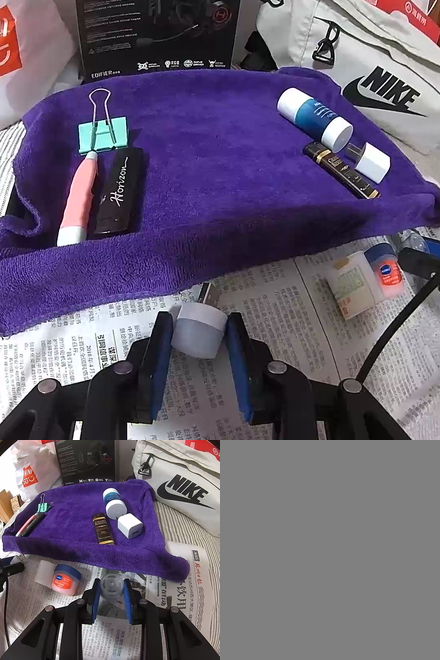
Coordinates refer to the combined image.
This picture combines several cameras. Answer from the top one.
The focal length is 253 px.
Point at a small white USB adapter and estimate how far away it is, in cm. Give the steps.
Location: (198, 332)
Endpoints: (179, 311), (225, 329)
Span in the image = sqrt((225 - 179)**2 + (329 - 311)**2) = 49 px
True span ~ 2.2 cm
Depth = focal length * true span / span in the image = 253 * 2.2 / 49 = 11.4 cm
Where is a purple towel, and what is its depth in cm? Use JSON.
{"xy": [223, 168], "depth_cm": 18.0}
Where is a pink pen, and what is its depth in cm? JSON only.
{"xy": [79, 200], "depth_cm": 14.4}
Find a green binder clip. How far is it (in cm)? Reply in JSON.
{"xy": [103, 134], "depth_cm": 17.8}
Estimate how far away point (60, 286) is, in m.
0.109
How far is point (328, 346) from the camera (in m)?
0.123
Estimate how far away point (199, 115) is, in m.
0.218
